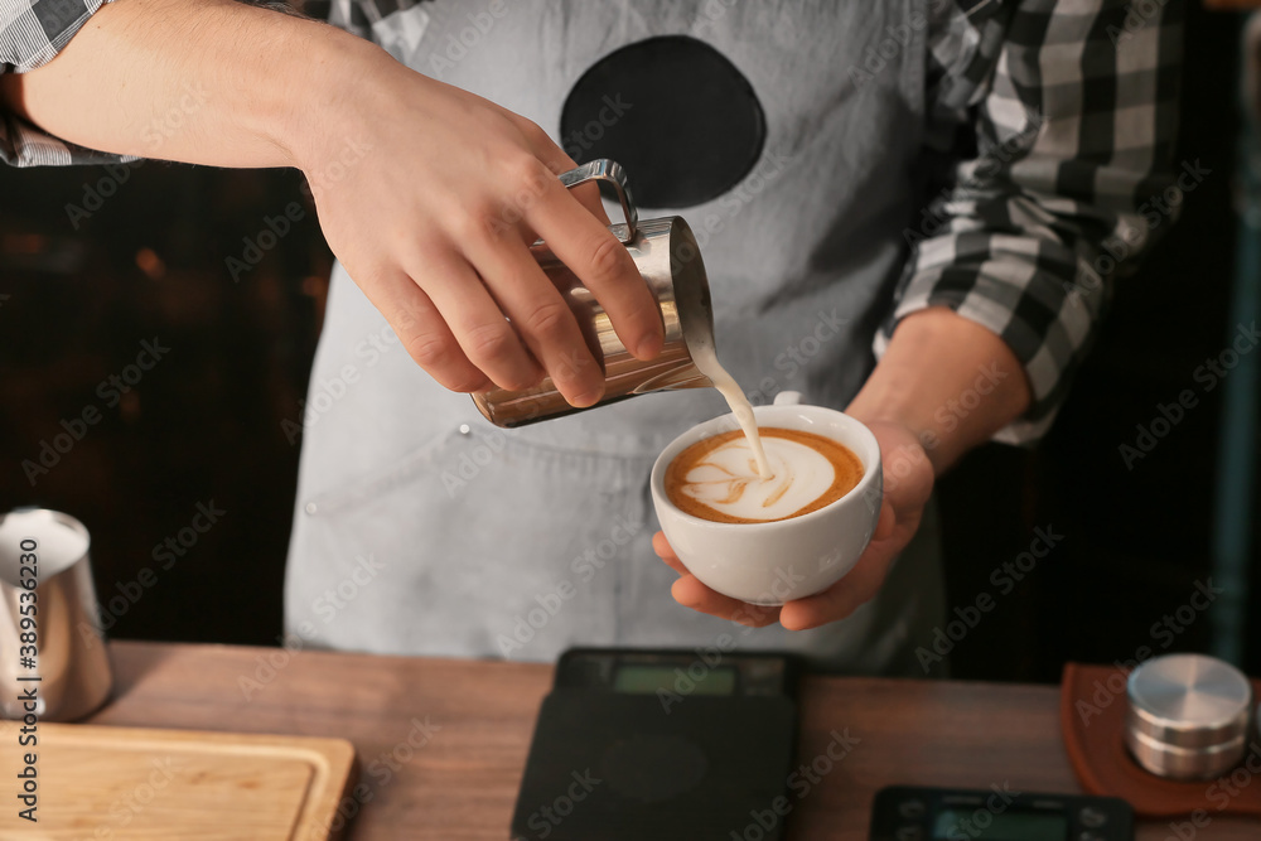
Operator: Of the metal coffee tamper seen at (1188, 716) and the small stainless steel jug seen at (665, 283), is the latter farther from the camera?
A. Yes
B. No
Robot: B.
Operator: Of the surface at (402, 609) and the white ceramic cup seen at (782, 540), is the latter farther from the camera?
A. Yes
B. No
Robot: B.
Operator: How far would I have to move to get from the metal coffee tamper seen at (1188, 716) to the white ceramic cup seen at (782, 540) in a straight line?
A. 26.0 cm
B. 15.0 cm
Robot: A.
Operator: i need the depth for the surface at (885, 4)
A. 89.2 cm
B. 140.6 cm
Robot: A.
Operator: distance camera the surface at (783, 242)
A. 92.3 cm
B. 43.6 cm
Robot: A.
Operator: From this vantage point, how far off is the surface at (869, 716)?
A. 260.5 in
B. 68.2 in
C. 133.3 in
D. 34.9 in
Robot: D.
